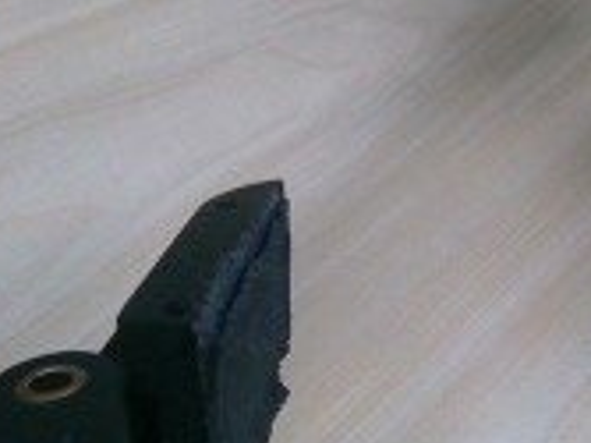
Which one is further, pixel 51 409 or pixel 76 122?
pixel 76 122

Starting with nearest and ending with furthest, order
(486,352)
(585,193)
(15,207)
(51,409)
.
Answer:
(51,409), (15,207), (486,352), (585,193)

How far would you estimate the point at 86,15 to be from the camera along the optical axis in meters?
0.241

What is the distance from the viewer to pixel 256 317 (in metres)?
0.089

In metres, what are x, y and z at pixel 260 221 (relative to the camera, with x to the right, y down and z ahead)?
(-0.004, 0.000, 0.093)

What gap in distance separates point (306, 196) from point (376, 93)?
50 millimetres

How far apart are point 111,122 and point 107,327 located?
0.197 feet

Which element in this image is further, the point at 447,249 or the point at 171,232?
the point at 447,249

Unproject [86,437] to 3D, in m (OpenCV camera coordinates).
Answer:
(-0.016, 0.017, 0.064)

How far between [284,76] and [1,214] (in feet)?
0.310

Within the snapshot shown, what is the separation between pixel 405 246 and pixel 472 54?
0.090 metres

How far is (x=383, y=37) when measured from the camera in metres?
0.274

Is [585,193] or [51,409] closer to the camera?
[51,409]

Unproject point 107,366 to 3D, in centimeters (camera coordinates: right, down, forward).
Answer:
(-1.6, 1.3, 7.2)

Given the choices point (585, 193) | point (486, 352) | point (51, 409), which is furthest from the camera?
point (585, 193)

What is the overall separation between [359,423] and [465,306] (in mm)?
52

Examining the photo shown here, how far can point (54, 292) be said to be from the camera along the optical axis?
0.669 ft

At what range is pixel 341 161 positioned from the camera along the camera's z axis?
246 mm

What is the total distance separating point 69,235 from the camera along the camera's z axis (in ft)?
0.692

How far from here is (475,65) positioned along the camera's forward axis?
0.281m

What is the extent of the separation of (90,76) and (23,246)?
56 mm

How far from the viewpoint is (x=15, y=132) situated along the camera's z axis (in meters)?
0.219

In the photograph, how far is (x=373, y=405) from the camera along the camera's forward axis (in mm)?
214
